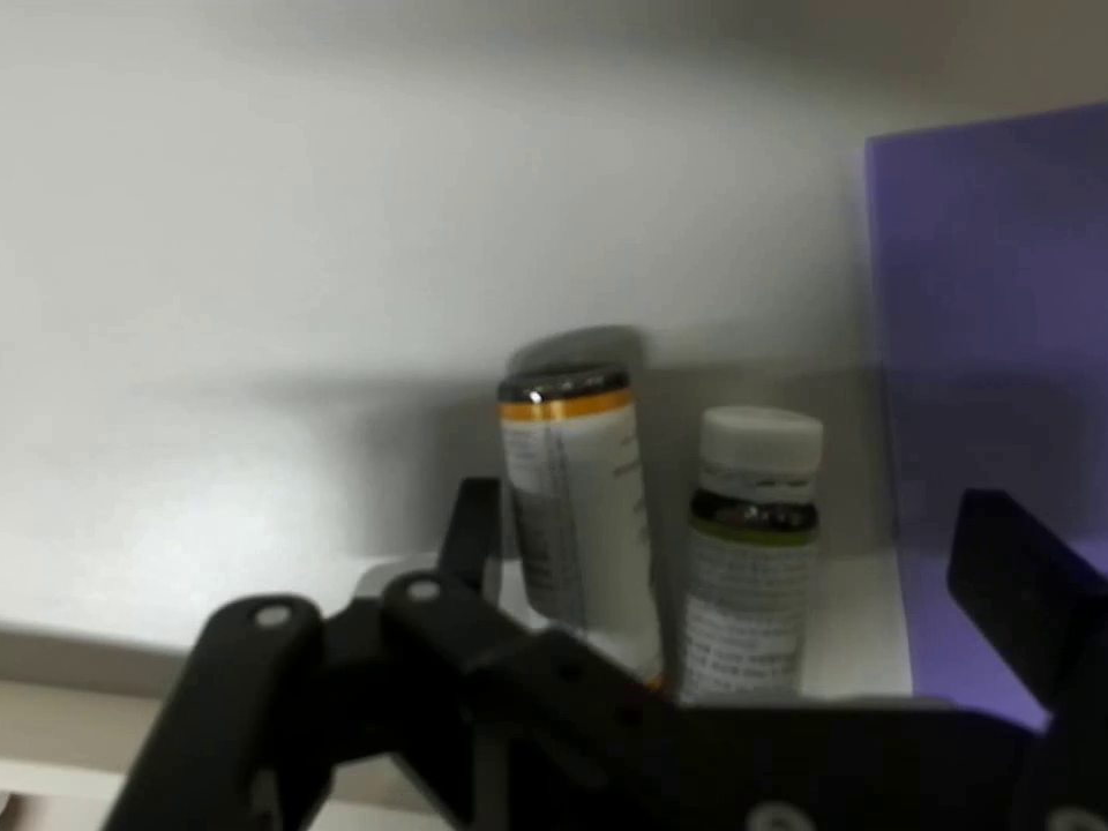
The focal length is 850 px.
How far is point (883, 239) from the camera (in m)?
0.166
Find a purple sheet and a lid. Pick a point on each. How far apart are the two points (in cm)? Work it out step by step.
Purple sheet: pixel (1090, 232), depth ≈ 17.0 cm
Lid: pixel (761, 440), depth ≈ 15.2 cm
Difference in the image plane ≈ 8.1 cm
Depth difference = 17.0 - 15.2 = 1.8 cm
Straight-line distance = sqrt(difference in the image plane^2 + depth difference^2) = sqrt(8.1^2 + 1.8^2) = 8.3 cm
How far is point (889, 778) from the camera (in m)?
0.085
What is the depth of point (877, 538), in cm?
17.7
